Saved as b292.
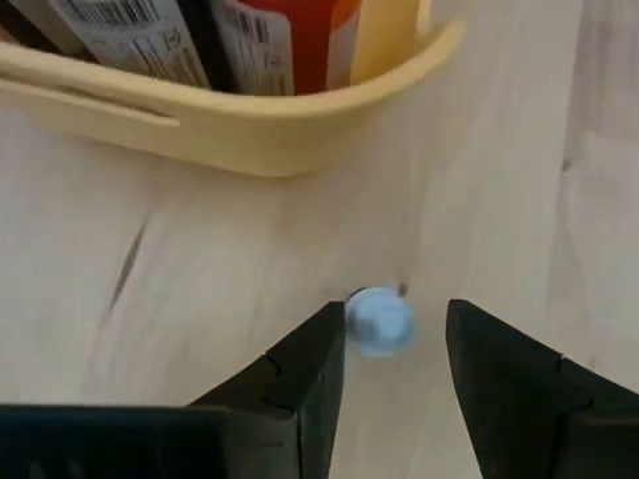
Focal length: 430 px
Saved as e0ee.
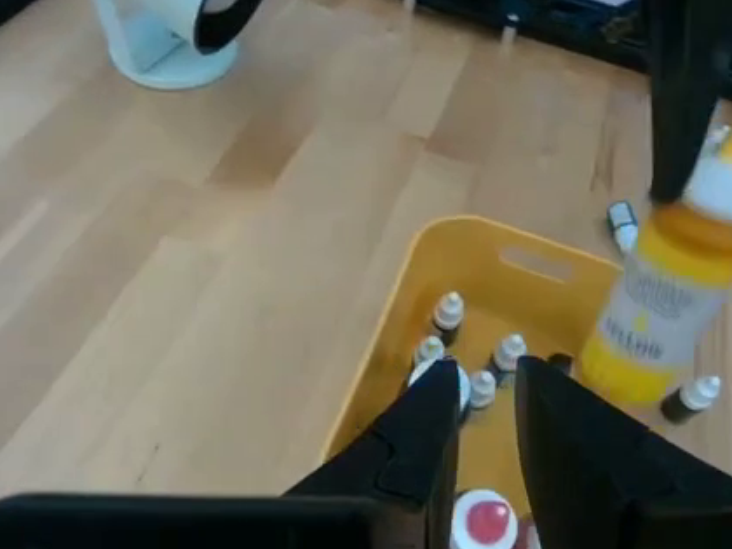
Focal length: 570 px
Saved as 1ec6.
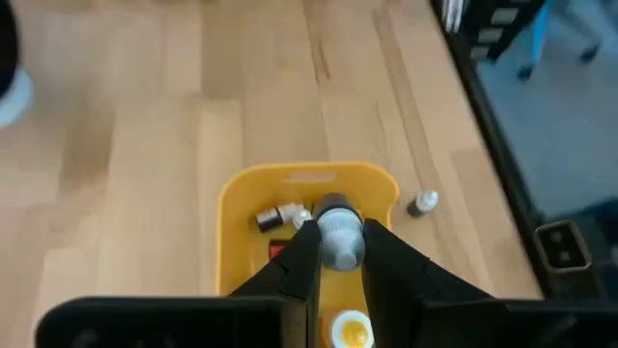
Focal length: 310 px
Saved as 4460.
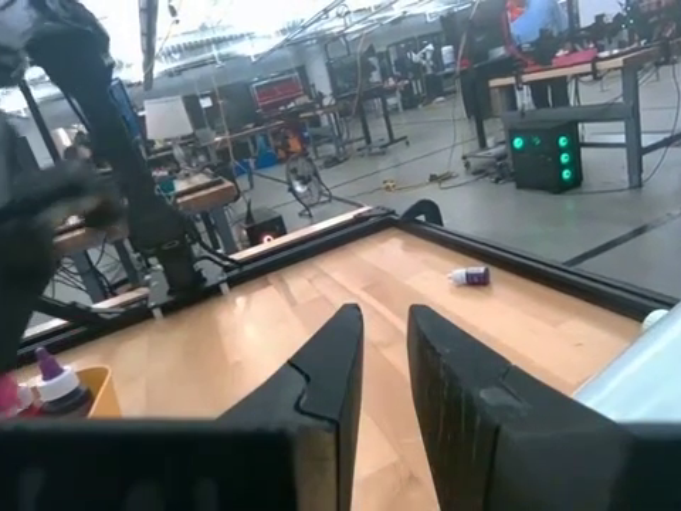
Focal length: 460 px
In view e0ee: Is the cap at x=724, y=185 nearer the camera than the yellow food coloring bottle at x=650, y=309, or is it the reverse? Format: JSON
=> {"value": "cap"}
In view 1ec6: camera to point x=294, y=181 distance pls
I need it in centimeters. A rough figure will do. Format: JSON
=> {"value_cm": 28}
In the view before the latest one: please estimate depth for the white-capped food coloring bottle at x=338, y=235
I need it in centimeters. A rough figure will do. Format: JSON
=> {"value_cm": 9}
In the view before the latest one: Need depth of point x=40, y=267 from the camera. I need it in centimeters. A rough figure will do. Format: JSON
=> {"value_cm": 29}
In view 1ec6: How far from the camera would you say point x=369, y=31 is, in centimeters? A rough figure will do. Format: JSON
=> {"value_cm": 43}
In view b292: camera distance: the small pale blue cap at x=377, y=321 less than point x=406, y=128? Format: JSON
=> {"value": true}
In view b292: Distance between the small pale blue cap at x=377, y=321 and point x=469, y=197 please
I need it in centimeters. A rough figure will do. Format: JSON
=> {"value_cm": 6}
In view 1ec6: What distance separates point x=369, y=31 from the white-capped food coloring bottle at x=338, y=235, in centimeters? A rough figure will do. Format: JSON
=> {"value_cm": 41}
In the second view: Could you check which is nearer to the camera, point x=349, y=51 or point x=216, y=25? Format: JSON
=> {"value": "point x=216, y=25"}
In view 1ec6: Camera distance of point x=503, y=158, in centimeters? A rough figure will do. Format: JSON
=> {"value_cm": 36}
